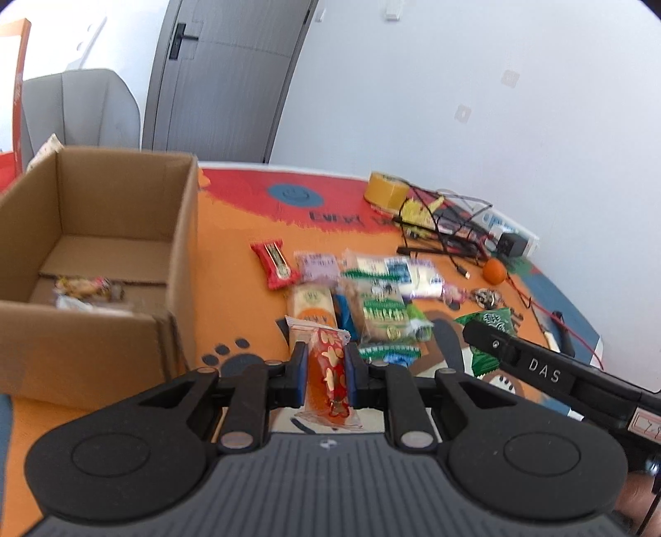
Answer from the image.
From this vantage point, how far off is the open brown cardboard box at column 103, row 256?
238 mm
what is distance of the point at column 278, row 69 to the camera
1590 mm
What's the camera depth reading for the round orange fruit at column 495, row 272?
445 mm
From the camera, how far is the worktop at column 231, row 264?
302 mm
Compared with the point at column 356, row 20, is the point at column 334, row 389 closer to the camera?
yes
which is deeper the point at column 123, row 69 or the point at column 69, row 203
the point at column 123, row 69
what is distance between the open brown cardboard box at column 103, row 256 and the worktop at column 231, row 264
134 mm
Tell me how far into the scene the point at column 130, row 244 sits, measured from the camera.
265 mm
